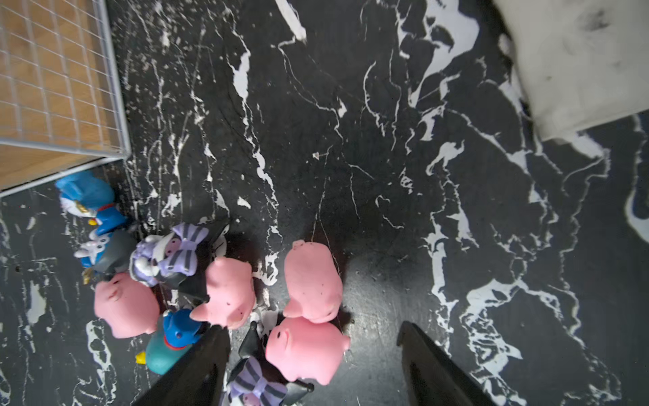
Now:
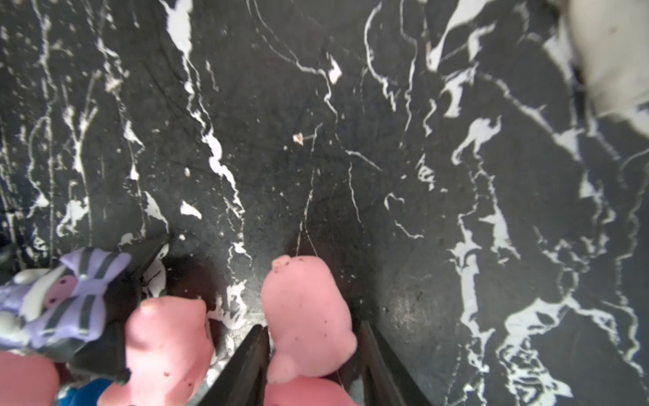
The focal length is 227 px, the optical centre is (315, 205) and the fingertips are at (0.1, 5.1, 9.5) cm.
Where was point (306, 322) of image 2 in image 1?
[310, 283]
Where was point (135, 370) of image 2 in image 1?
[211, 298]
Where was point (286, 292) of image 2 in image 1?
[300, 263]
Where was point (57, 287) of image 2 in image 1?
[171, 244]
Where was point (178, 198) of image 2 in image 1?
[236, 194]
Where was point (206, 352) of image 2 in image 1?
[251, 296]
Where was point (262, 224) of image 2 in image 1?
[290, 214]
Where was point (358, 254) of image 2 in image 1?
[355, 238]
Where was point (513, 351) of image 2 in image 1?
[473, 318]
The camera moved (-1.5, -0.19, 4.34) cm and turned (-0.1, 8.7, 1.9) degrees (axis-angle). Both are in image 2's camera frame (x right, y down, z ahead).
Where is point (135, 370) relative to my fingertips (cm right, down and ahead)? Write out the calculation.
Match in image 1: (211, 298)
Lens distortion: small
Corrected for the turn = (211, 298) rotated by (0.1, -8.7, -1.9) degrees = (169, 310)
Shift in y = 310 − 370 = -60 px
Pixels from centre = 310 − 205 = 105 px
Depth = (focal length × move down − pixels from centre × move ahead) / shift = (227 × (-0.19) − 105 × 4.34) / (-60) = (-43.13 − 455.7) / (-60) = -498.83 / (-60) = 8.3 cm
Right of the camera ≈ -6.6 cm
Down from the camera ≈ 5.7 cm
Offset = (right, down, depth) − fingertips = (-6.6, 5.7, 8.3) − (0.1, 5.1, 9.5) = (-6.7, 0.6, -1.2) cm
Between the fingers? no
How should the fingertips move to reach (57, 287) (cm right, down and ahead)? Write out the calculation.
Match in image 1: (171, 244)
Lens distortion: small
Corrected for the turn = (171, 244) rotated by (0.1, -8.7, -1.9) degrees = (119, 254)
Shift in x = 119 − 57 = 62 px
Pixels from centre = 119 − 315 = -196 px
Depth = (focal length × move right − pixels from centre × move ahead) / shift = (227 × (-1.5) − (-196) × 4.34) / 62 = (-340.5 − (-850.64)) / 62 = 510.14 / 62 = 8.2 cm
Right of the camera ≈ -9.4 cm
Down from the camera ≈ 2.8 cm
Offset = (right, down, depth) − fingertips = (-9.4, 2.8, 8.2) − (0.1, 5.1, 9.5) = (-9.5, -2.3, -1.3) cm
Between the fingers? no
